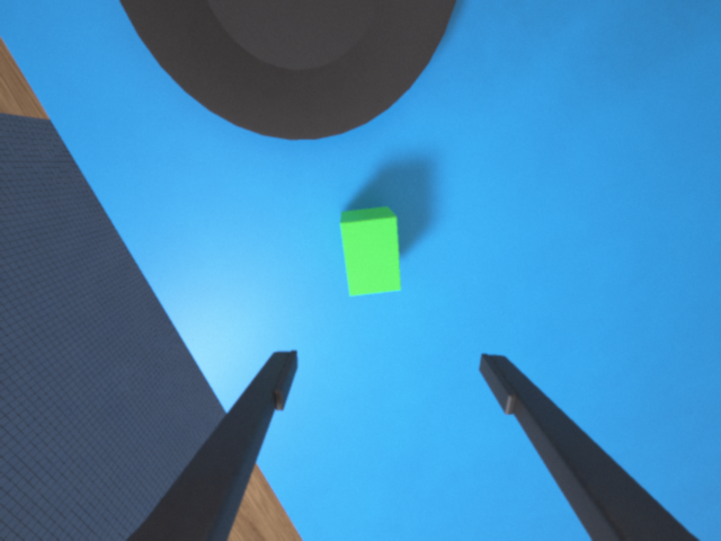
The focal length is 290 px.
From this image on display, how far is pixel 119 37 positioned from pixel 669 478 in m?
0.615

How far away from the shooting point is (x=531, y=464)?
304mm

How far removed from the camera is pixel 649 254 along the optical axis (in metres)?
0.227

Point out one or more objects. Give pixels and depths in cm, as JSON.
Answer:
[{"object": "block", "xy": [371, 250], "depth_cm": 17.3}]

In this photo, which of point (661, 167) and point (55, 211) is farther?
point (55, 211)

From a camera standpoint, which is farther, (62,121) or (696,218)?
(696,218)

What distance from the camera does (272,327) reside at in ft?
0.766

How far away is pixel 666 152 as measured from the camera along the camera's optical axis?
0.661 feet

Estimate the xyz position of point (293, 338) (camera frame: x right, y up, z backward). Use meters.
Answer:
(-0.054, -0.055, -0.238)

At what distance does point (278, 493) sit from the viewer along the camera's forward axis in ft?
0.984

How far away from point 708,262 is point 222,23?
380 mm

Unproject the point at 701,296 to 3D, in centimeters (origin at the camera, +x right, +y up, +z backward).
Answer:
(28.2, -2.2, -24.3)

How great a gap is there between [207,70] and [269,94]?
0.034 metres

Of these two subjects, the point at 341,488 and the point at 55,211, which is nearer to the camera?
the point at 341,488

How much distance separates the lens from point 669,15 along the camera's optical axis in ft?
0.571

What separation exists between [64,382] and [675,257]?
0.760 meters

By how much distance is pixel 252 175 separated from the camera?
193 millimetres

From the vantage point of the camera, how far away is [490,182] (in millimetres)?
203
